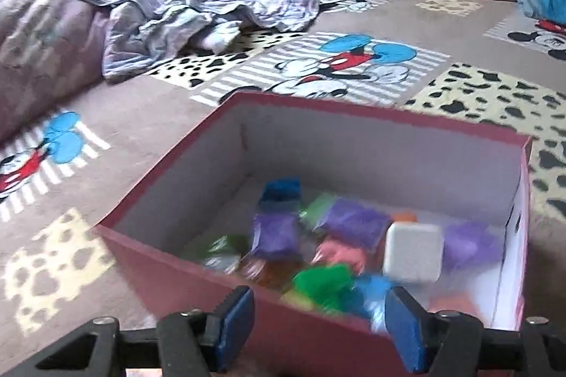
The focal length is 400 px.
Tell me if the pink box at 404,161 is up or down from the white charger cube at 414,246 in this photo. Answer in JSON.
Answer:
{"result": "up"}
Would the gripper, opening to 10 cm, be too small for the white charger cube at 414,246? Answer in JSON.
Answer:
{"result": false}
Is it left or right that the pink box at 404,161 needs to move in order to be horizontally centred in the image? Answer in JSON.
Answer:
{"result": "left"}
